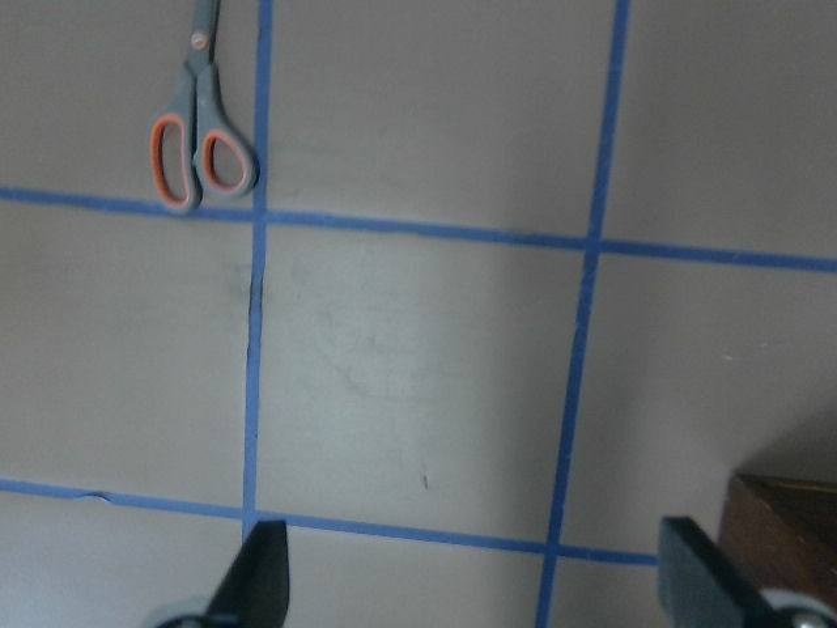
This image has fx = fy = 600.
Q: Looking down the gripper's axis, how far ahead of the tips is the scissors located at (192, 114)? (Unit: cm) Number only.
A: 29.1
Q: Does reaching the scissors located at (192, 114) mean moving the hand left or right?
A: left
